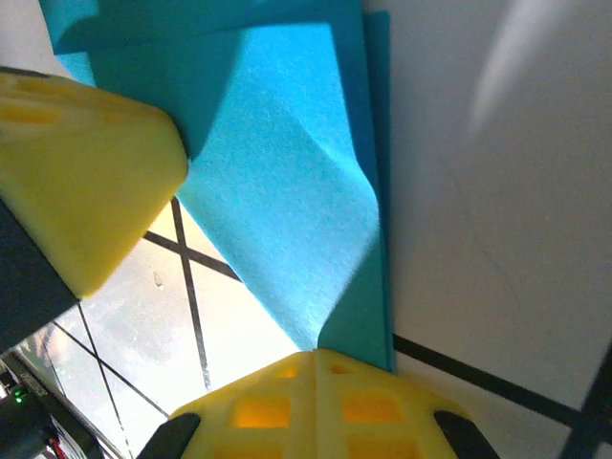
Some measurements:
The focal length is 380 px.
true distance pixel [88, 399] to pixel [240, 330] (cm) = 22
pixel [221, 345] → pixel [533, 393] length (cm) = 9
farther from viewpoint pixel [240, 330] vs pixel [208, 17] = pixel [240, 330]
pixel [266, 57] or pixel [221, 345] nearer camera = pixel [266, 57]
